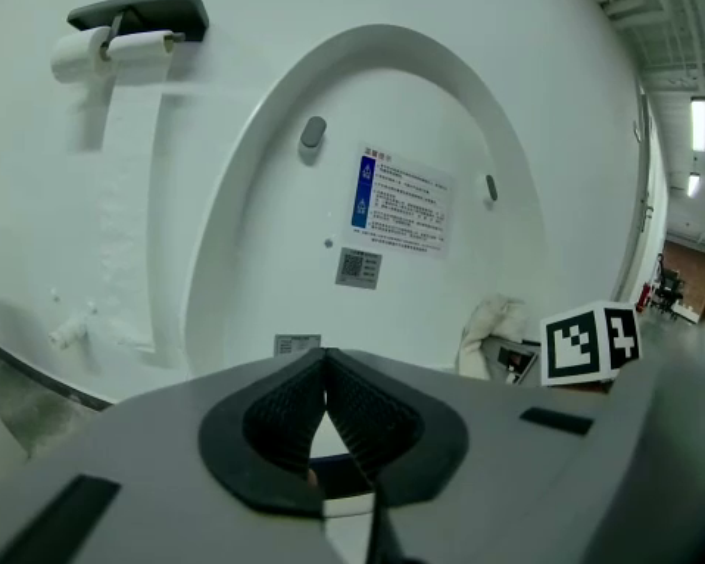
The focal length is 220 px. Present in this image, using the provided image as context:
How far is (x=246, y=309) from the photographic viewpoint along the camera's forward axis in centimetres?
19.6

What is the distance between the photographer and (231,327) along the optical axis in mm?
192

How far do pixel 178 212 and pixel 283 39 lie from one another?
365 mm

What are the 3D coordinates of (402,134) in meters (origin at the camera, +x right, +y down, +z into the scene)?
(0.064, -0.170, 0.225)

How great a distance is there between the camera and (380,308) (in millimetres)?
255

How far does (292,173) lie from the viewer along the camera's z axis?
0.606ft

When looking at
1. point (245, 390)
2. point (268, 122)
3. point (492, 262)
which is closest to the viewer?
point (245, 390)

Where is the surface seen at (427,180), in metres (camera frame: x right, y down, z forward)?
(0.094, -0.120, 0.248)

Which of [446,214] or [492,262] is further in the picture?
[492,262]

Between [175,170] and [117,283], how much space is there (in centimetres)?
23.7

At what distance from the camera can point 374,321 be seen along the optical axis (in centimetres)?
25.6

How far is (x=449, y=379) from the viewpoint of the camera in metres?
0.087

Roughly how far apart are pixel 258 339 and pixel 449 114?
1.208ft

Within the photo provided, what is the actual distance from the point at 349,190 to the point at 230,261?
13.5 cm

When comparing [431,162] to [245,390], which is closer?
[245,390]

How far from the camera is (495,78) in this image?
35.5 centimetres

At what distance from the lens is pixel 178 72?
203 mm
